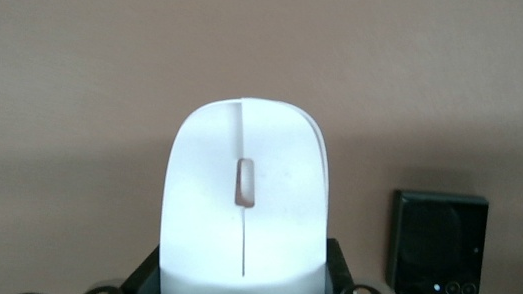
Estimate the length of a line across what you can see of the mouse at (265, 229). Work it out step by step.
True size: about 5.6 cm
Edges: (161, 229), (326, 229)
Size in pixels = 326 - 161 = 165 px
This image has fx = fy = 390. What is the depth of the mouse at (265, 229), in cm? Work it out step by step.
Distance = focal length * true size / size in pixels = 390 * 5.6 / 165 = 13.2 cm
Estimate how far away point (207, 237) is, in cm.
13.0
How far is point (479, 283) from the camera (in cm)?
30.6
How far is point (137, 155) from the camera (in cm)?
30.6
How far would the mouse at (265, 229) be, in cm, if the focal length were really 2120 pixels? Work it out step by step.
Distance = focal length * true size / size in pixels = 2120 * 5.6 / 165 = 72.0 cm
